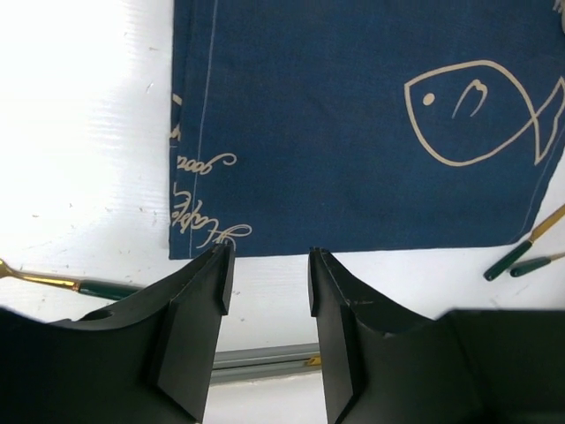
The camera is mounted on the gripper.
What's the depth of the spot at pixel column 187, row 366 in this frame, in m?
Its depth is about 0.093 m.
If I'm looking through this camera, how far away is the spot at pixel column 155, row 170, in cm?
Depth: 27.8 cm.
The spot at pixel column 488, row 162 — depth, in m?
About 0.396 m.
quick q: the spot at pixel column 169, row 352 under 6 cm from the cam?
No.
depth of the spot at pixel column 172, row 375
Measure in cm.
The depth is 8.0 cm.
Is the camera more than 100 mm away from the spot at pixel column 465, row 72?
Yes.
